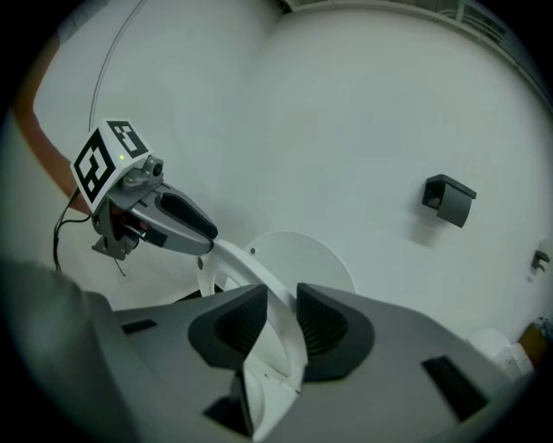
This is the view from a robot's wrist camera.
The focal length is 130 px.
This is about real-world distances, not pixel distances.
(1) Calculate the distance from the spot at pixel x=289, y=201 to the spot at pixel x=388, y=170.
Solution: 428 millimetres
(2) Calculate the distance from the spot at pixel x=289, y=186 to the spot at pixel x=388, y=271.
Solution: 558 millimetres
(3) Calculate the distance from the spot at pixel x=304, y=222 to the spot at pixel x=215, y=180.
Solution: 603 millimetres
